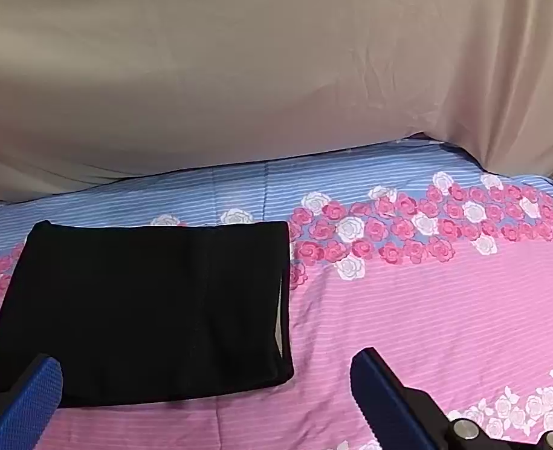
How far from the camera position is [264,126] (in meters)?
0.395

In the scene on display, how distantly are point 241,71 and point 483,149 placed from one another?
0.363m

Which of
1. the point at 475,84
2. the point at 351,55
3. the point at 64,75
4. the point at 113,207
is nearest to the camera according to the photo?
the point at 64,75

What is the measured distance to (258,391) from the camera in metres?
0.306

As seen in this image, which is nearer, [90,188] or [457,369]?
[457,369]

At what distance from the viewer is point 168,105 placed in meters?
0.341

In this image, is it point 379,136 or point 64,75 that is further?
point 379,136

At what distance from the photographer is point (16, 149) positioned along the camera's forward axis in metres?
0.371

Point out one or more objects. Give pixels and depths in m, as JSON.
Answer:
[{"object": "pants", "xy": [145, 313], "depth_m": 0.352}]

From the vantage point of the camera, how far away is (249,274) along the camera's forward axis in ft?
1.260

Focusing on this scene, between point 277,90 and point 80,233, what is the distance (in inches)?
11.41

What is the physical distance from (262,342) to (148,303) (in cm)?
12.4

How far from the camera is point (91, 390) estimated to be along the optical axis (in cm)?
28.7

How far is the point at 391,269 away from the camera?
0.395 m

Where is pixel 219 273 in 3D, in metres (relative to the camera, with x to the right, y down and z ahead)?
(-0.060, 0.050, 0.386)

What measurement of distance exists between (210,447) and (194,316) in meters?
0.130

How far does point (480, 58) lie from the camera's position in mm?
362

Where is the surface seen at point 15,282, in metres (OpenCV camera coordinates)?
(-0.310, 0.066, 0.367)
